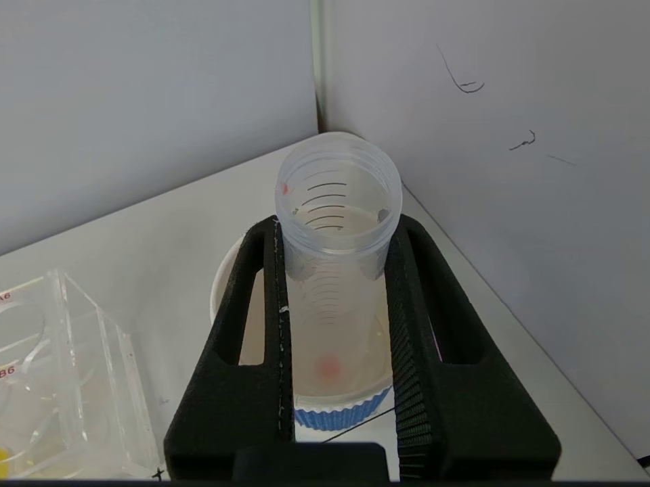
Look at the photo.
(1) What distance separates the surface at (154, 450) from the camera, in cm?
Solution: 20.8
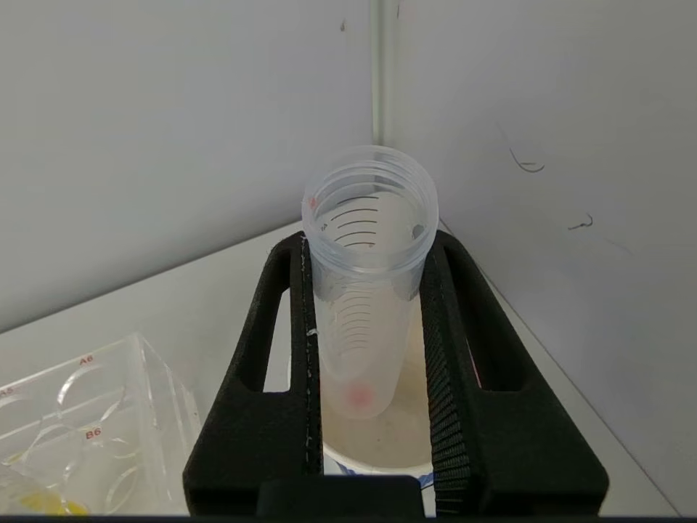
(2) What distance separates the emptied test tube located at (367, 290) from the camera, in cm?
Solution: 11.6
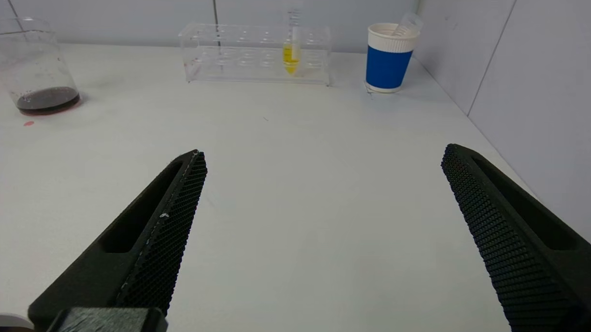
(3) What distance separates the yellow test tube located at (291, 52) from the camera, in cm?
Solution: 50.3
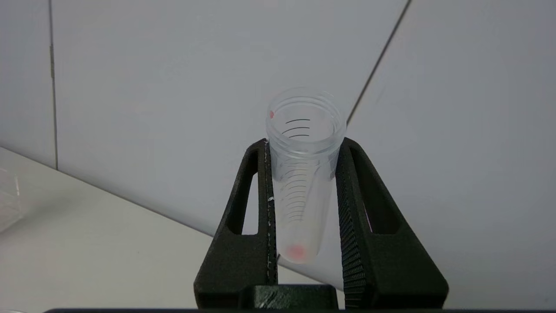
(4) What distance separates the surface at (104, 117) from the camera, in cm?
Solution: 41.2
